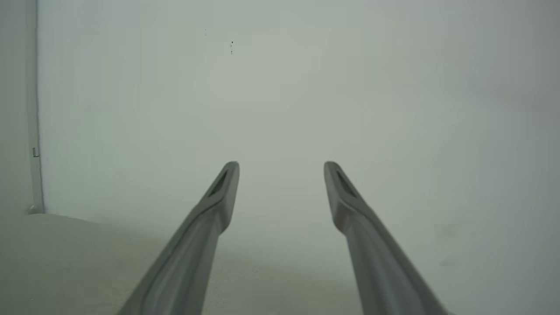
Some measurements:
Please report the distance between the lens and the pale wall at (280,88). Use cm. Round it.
about 59 cm

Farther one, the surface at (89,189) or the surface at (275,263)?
the surface at (89,189)

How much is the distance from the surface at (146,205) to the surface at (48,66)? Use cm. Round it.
about 63 cm

